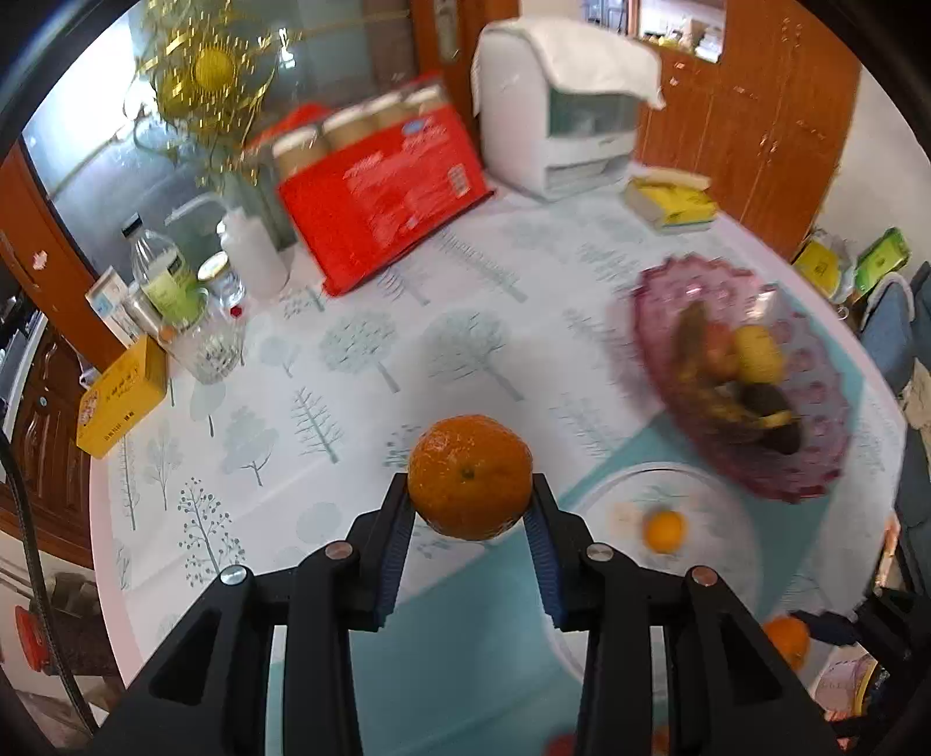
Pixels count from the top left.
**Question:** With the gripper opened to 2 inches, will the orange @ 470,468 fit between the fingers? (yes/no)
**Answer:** Yes

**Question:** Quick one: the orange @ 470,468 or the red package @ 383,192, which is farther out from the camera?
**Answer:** The red package is deeper.

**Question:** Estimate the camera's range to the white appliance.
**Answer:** I'd say 15.3 inches.

